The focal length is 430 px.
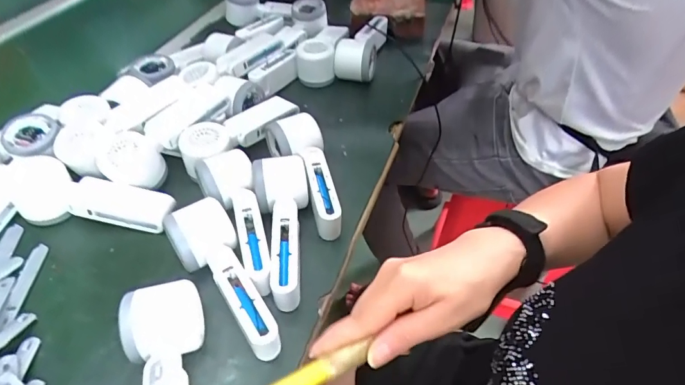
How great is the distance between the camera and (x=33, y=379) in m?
0.349

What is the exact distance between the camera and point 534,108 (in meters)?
0.725

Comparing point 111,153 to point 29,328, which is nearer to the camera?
point 29,328

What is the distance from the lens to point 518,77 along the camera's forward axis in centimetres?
69.7

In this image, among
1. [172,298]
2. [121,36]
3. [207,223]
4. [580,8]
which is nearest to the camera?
[172,298]

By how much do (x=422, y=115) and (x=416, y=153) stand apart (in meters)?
0.081

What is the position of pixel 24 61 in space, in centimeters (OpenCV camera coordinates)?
(-105.0, -43.3, 140.9)

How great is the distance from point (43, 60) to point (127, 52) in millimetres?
309

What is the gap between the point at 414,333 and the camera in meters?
0.283

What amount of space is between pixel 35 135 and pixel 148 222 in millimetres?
185

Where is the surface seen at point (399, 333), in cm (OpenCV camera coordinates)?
(3.7, 9.3, 28.1)

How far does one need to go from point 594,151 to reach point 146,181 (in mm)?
667

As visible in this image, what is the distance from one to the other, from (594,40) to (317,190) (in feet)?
1.469

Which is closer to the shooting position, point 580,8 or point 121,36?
point 580,8

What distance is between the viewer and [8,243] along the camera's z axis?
448mm

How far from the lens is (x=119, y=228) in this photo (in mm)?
461

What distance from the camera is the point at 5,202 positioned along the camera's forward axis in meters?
0.464

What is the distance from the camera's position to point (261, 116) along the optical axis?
0.570 m

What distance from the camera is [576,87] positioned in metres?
0.623

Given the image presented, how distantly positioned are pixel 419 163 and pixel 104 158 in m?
0.587

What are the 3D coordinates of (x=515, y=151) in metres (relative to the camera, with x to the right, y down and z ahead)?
(0.308, -0.074, 0.762)

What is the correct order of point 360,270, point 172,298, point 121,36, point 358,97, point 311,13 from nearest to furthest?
point 172,298, point 358,97, point 311,13, point 360,270, point 121,36

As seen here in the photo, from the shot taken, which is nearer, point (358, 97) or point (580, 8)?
point (580, 8)
